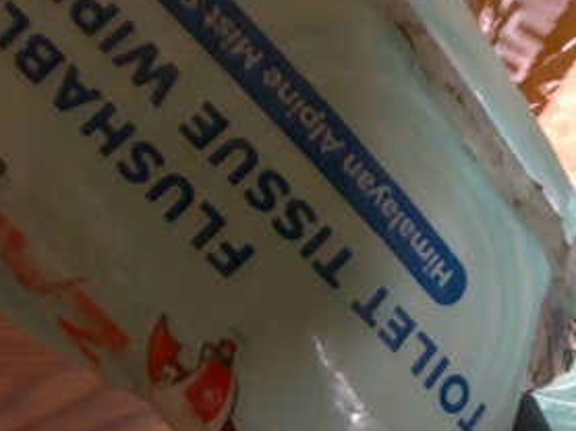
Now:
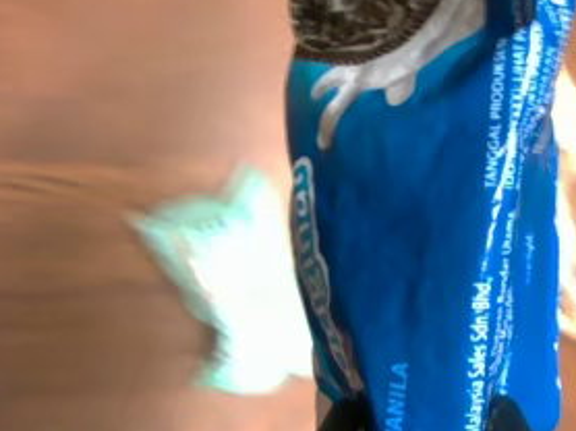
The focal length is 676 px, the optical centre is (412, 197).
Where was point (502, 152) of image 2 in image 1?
moved
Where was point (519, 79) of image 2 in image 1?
moved
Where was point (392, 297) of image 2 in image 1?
moved
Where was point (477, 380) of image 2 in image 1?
moved
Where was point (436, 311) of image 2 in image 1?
moved
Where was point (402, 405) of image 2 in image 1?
moved
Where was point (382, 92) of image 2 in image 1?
moved
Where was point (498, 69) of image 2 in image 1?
moved
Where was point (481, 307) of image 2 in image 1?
moved
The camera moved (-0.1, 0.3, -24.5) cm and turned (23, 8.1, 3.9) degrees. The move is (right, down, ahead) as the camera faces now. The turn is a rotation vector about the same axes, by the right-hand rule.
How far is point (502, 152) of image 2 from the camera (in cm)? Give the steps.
Match in image 1: it moved, so can't triangulate
Estimated depth ≈ 7.6 cm
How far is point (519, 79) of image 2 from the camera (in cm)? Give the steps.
Match in image 1: it moved, so can't triangulate
Estimated depth ≈ 7.6 cm
